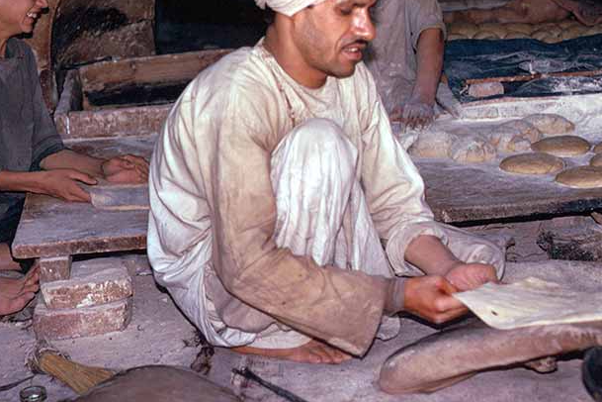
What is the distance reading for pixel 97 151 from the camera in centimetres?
467

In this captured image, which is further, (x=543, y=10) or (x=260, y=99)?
(x=543, y=10)

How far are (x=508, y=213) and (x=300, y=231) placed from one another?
43.4 inches

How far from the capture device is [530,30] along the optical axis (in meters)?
6.87

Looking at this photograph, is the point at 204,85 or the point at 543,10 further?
the point at 543,10

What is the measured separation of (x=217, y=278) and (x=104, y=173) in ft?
4.23

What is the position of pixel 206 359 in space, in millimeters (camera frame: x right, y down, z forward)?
(-297, 497, 3475)

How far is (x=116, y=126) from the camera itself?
487cm

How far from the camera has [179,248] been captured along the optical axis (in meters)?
3.25

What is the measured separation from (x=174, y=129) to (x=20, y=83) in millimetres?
1466

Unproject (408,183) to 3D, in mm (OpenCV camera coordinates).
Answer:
(326, -52, 3295)

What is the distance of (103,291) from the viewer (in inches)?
148

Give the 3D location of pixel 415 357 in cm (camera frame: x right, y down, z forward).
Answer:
(31, 42, 295)

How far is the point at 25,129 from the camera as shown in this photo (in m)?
4.39

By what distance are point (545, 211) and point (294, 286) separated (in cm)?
129

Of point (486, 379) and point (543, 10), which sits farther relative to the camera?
point (543, 10)

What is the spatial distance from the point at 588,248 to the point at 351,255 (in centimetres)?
122

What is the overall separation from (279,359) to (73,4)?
3057 mm

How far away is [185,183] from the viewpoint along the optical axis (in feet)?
10.3

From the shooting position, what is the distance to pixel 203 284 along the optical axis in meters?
3.22

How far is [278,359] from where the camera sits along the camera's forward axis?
129 inches
